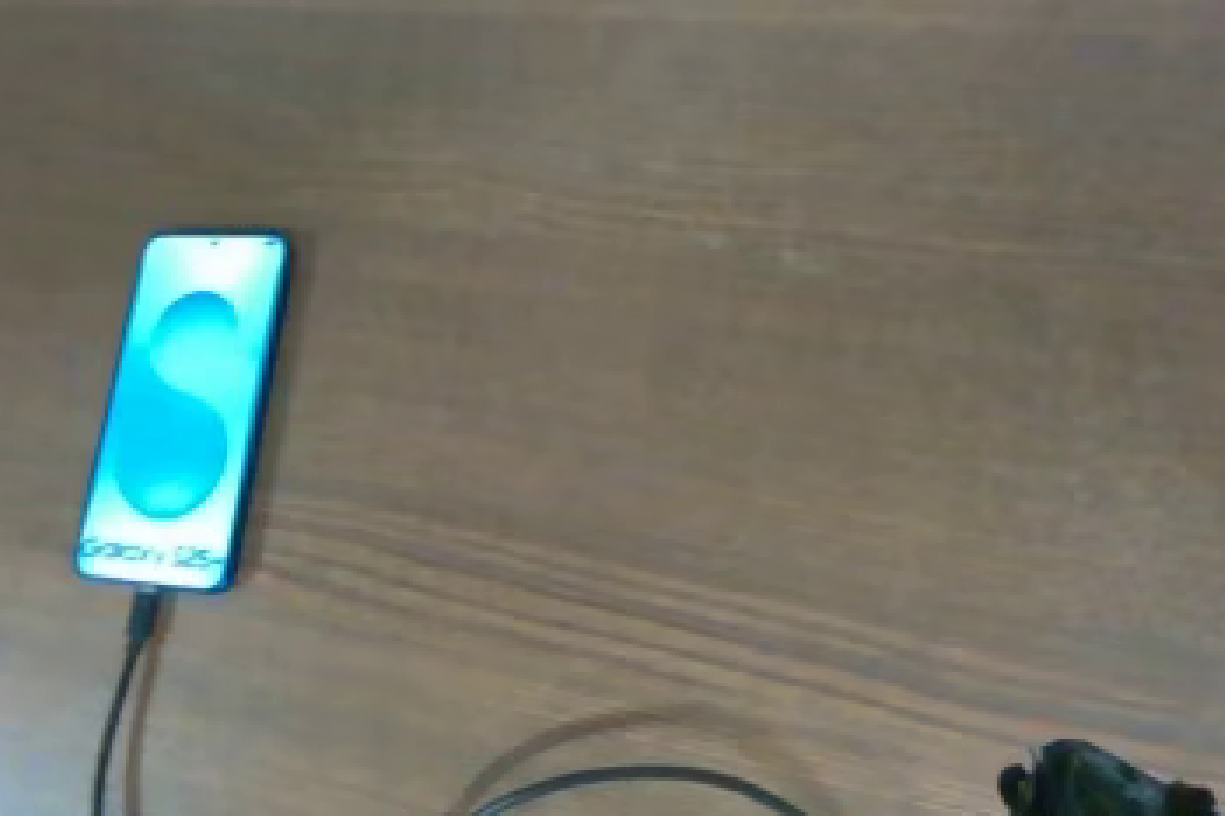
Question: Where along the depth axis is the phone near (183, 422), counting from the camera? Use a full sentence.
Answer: Measured from the camera, the phone near (183, 422) is 19.4 inches away.

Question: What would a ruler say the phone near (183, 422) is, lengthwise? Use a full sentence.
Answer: The actual length of the phone near (183, 422) is close to 6.3 inches.

